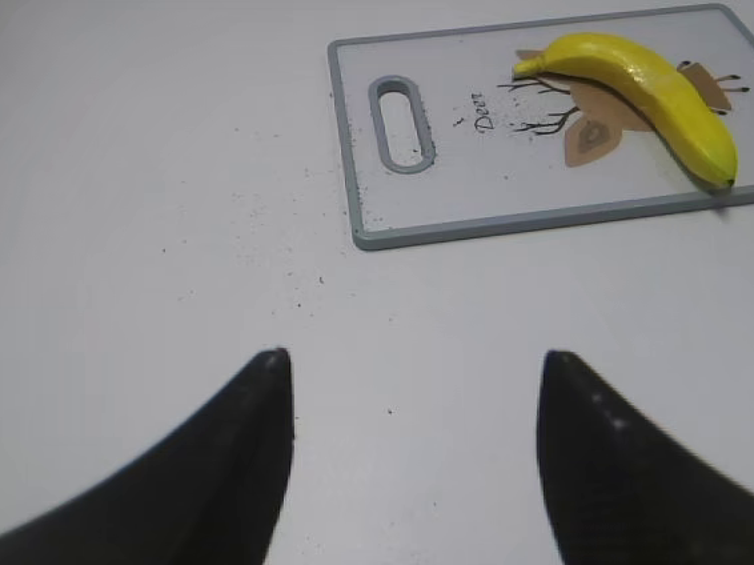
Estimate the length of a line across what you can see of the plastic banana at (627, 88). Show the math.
Actual size ≈ 16.2 cm
Endpoints: (549, 45), (735, 148)
Size in pixels = √((735 − 549)² + (148 − 45)²) = 213 px
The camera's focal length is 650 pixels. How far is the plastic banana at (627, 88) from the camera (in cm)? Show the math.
Distance from the camera = focal length × actual size ÷ size in pixels = 650 × 16.2 ÷ 213 = 49.4 cm
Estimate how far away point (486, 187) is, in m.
0.455
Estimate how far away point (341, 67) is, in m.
0.542
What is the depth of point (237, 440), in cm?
8.8
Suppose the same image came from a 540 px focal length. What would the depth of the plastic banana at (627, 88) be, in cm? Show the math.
Distance from the camera = focal length × actual size ÷ size in pixels = 540 × 16.2 ÷ 213 = 41.1 cm
